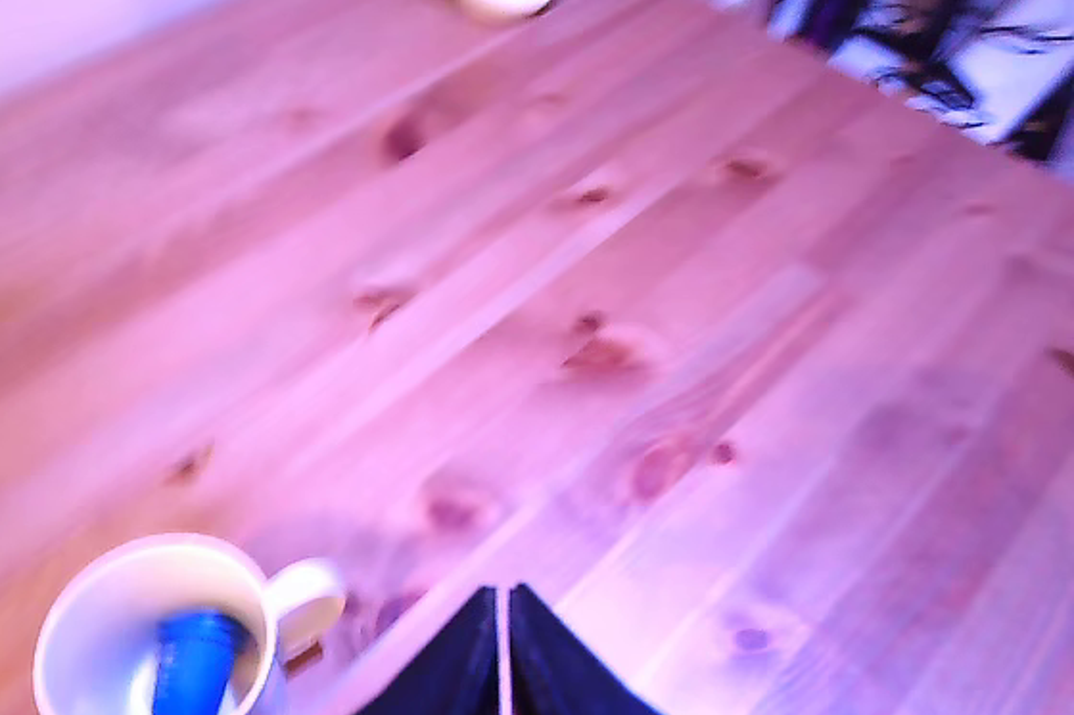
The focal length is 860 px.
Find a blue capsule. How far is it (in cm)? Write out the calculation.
Position in the image: (196, 669)
Endpoints: (157, 659), (227, 686)
Size in the image = sqrt((227 - 157)**2 + (686 - 659)**2) = 75 px
Real size ~ 3.0 cm
Distance from the camera = focal length * real size / size in the image = 860 * 3.0 / 75 = 34.4 cm
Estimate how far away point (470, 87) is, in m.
0.618
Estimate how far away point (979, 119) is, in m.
1.132
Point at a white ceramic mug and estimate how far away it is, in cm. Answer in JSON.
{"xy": [87, 616], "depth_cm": 32.5}
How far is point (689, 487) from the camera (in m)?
0.445
